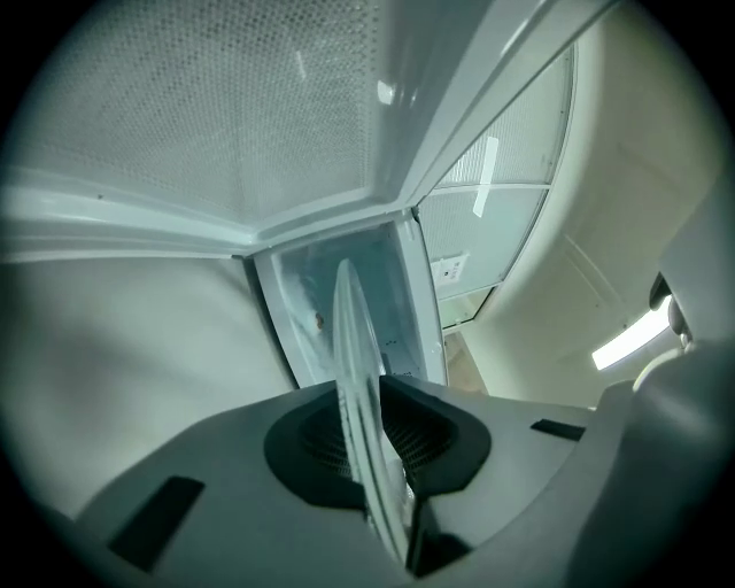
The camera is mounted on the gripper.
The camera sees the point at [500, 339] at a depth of 86.4 inches.
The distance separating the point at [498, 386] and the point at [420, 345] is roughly 101.0 inches.
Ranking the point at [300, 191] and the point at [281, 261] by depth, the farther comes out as the point at [281, 261].
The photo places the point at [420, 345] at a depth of 10.0 inches.
